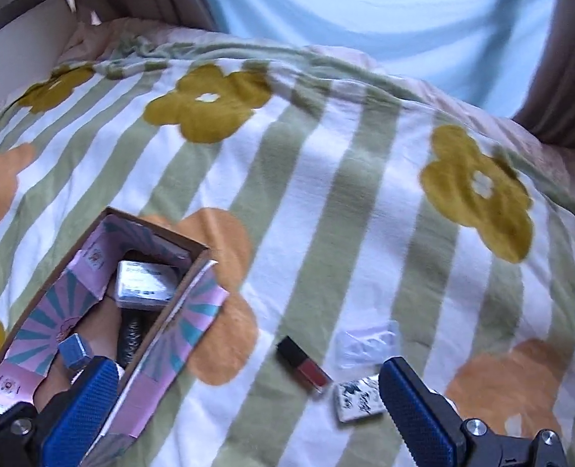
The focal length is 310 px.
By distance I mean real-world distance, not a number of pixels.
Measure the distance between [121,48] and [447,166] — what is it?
0.967 meters

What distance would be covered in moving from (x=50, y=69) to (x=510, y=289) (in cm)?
130.9

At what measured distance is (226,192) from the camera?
1.561 ft

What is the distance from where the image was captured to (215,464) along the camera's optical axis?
0.268 metres

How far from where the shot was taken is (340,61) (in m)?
0.599

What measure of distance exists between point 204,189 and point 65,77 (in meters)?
0.698

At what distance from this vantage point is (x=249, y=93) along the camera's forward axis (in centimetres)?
59.4

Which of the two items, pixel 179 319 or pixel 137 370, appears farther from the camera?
pixel 179 319

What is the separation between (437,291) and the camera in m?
0.395

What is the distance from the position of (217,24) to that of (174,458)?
3.709 feet

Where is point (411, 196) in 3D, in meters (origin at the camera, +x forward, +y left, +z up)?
(0.443, -0.189, 0.059)

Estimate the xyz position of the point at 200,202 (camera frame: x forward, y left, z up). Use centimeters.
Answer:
(46.6, 13.4, 4.9)

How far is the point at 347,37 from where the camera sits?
83.0cm

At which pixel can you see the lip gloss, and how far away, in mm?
[303,364], 341 mm

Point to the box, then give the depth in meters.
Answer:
(165, 366), 0.305 meters

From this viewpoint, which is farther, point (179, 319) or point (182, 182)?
point (182, 182)

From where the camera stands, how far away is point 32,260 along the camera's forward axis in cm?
39.3

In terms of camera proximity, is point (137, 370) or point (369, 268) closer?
point (137, 370)

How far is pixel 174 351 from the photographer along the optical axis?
31.5 centimetres
